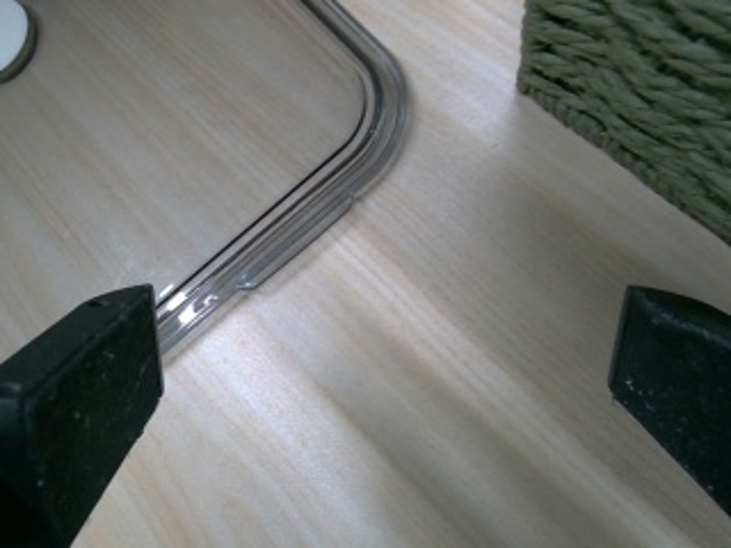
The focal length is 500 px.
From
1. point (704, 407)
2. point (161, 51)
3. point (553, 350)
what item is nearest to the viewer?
point (704, 407)

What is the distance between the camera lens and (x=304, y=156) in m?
0.154

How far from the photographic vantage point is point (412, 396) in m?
0.134

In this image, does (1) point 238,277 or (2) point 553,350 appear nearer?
(2) point 553,350

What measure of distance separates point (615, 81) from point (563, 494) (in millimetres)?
97

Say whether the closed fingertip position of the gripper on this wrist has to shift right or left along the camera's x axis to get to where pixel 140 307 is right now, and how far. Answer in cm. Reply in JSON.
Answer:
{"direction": "left", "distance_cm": 3.9}

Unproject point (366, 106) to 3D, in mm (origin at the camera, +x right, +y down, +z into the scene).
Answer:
(0, -52, 153)

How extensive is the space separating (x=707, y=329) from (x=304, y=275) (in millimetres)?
100

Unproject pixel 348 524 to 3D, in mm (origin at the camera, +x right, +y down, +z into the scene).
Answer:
(-5, 66, 130)

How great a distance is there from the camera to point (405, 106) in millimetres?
150

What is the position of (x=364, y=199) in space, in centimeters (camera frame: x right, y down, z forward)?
(-0.1, -2.2, 14.8)

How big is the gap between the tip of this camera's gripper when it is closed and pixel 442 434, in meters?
0.043

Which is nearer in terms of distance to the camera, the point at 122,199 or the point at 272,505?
the point at 272,505

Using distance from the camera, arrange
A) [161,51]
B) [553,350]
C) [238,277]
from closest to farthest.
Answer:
[553,350] → [238,277] → [161,51]

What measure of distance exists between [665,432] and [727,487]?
0.012m

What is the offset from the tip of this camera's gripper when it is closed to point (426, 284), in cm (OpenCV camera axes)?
(1.3, -0.4, 2.6)

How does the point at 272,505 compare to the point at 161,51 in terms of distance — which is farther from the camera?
the point at 161,51

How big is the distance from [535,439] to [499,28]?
0.117 meters

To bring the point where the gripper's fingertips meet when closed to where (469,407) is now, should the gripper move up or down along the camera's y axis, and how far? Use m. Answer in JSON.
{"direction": "down", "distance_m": 0.028}

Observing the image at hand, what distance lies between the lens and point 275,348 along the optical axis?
144 millimetres

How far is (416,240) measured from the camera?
14.2 centimetres

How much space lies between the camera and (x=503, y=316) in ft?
0.437

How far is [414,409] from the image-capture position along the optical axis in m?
0.133

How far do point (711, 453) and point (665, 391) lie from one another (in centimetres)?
1.1

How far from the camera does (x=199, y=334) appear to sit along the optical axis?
0.149 meters

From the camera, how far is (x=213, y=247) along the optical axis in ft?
0.505
